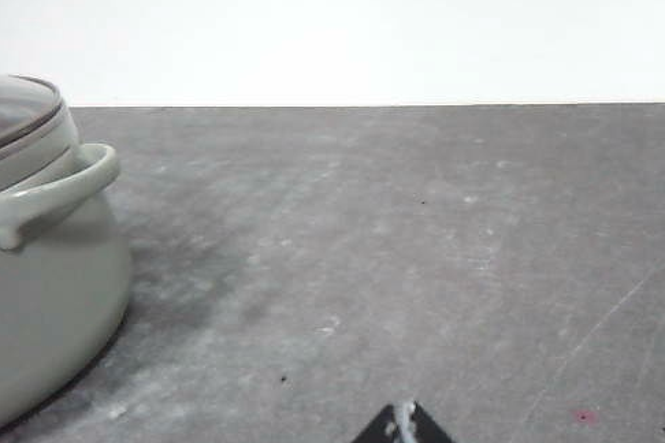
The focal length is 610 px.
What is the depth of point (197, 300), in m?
0.416
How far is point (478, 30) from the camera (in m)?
0.710
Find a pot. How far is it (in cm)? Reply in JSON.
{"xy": [29, 276], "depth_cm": 29.1}
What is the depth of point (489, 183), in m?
0.545
